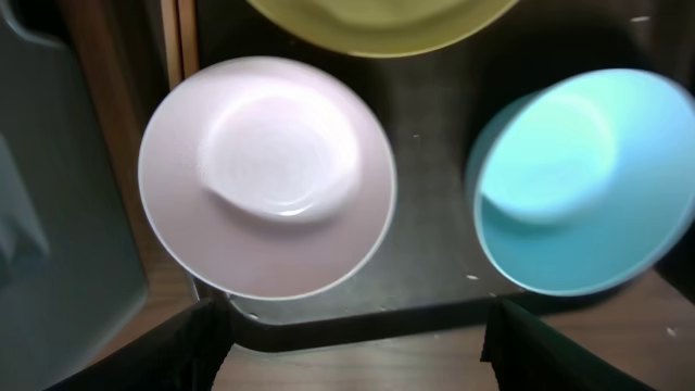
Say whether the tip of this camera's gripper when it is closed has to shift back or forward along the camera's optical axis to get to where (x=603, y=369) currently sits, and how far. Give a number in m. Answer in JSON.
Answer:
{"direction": "back", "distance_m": 0.036}

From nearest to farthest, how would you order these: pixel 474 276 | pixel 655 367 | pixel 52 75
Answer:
pixel 52 75
pixel 474 276
pixel 655 367

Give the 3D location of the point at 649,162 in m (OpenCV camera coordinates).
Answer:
(0.170, -0.019, 0.198)

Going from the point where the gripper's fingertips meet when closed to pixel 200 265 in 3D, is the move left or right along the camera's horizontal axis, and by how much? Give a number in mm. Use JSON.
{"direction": "left", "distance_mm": 76}

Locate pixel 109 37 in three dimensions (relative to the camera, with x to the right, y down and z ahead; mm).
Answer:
(-125, -82, 181)

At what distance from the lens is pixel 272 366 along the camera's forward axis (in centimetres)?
26.1

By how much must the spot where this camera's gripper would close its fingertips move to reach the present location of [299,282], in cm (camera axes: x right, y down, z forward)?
(-2.7, 1.3, 9.6)

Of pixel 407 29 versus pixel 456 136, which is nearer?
pixel 407 29

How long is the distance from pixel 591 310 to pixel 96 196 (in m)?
0.339

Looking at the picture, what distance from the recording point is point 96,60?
18.4 cm

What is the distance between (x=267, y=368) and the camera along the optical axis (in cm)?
26.2

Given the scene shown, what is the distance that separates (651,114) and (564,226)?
3.13 inches

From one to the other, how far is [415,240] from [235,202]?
0.381 feet

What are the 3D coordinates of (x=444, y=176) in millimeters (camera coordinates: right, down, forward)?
(58, -12, 218)

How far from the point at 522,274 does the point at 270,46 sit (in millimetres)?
186

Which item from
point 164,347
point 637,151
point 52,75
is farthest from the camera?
point 637,151

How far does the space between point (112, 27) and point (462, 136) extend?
0.198 metres

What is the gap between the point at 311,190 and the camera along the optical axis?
0.701 feet

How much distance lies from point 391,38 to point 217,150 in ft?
0.372

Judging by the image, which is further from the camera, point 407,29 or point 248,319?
point 248,319

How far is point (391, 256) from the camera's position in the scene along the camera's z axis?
234 millimetres

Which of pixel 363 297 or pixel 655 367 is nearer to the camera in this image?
pixel 363 297

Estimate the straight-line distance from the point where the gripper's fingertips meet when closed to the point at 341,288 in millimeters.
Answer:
147

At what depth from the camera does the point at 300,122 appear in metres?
0.199

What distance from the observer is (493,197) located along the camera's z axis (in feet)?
0.727

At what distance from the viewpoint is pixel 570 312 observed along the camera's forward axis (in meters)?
0.262

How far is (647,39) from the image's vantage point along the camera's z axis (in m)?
0.199
